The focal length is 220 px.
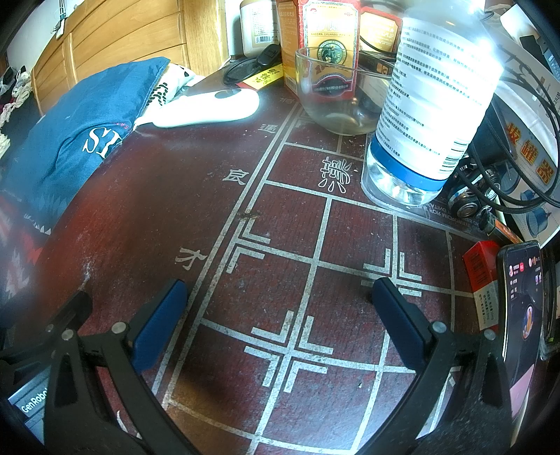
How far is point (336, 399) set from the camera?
0.286ft

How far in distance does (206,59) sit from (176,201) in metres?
0.417

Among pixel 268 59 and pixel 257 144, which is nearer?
pixel 257 144

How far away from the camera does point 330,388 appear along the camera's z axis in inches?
3.59

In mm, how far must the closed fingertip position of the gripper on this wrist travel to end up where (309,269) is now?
21

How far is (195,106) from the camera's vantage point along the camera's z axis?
7.75 inches

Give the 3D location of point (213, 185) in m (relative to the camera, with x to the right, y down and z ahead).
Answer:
(-0.053, -0.034, 0.167)

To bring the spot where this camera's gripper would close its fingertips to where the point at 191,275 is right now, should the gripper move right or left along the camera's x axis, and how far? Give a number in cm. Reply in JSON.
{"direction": "left", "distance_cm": 5.6}

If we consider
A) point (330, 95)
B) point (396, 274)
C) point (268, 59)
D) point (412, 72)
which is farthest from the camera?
point (268, 59)

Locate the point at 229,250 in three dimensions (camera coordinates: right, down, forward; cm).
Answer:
(-3.1, 1.5, 13.7)

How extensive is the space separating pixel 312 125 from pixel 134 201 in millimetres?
194

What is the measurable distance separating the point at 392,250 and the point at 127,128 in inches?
12.95

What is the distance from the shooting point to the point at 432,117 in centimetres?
9.2

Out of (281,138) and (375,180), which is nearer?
(375,180)

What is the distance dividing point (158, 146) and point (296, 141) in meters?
0.149

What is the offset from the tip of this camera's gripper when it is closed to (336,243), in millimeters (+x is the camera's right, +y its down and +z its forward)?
(37, -26, 12)

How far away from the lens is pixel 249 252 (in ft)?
0.448

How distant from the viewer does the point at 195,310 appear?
115 millimetres

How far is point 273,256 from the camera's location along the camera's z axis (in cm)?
13.6

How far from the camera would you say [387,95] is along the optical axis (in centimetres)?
11.7

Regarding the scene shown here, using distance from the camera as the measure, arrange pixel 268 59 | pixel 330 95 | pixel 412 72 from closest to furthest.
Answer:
pixel 412 72, pixel 330 95, pixel 268 59

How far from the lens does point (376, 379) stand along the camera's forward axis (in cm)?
9.1

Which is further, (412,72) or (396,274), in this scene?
(396,274)

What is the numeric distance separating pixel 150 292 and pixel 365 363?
5.39 inches

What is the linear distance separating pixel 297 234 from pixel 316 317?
0.184 feet

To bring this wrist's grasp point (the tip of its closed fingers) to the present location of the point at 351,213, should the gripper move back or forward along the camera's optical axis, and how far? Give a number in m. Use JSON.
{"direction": "forward", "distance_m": 0.026}

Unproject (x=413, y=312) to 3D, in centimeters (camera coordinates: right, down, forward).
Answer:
(6.1, 3.9, 8.0)
